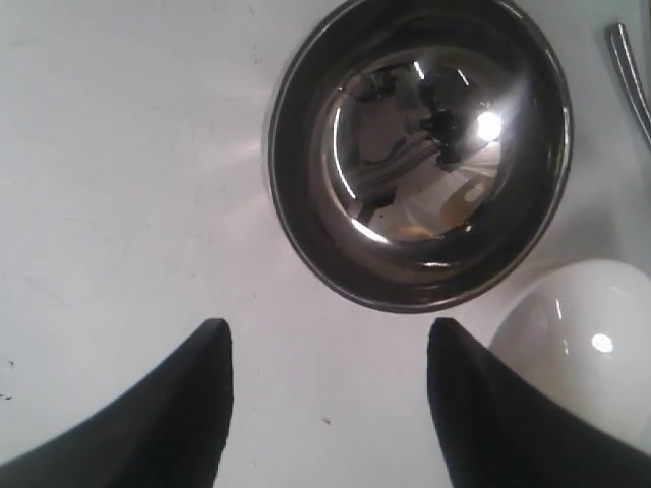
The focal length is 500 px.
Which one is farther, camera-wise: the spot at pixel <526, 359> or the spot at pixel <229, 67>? the spot at pixel <526, 359>
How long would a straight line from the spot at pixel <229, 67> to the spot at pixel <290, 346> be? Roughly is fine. 13 cm
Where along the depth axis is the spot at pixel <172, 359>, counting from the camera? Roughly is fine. 10 cm
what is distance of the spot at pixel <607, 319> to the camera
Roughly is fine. 30 cm
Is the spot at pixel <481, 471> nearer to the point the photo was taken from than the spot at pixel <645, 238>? yes
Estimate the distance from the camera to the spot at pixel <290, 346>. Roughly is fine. 25 cm
